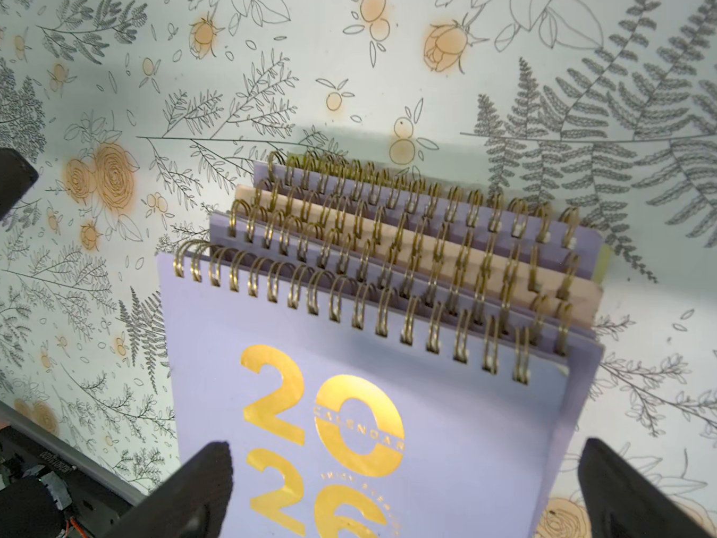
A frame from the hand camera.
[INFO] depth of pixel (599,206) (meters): 0.131
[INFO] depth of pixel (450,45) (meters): 0.145
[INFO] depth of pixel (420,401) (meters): 0.111
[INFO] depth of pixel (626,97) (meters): 0.120
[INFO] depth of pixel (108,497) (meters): 0.353
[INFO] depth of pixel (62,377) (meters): 0.355
